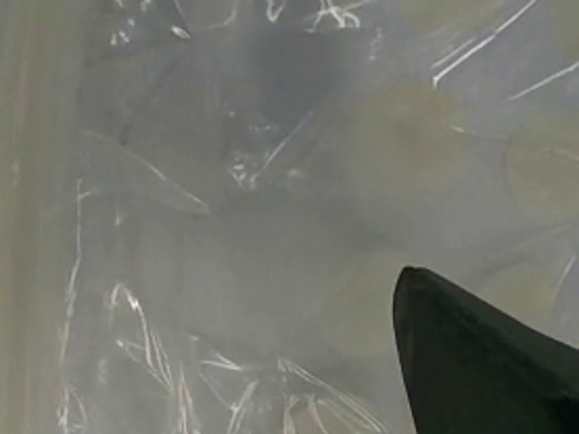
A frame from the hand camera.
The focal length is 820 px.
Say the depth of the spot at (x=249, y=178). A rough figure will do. Around 0.20 m.
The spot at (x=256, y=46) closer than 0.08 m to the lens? No.
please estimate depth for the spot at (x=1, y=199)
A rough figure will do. Around 0.18 m.
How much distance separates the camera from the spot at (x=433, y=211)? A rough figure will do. Around 0.21 m.
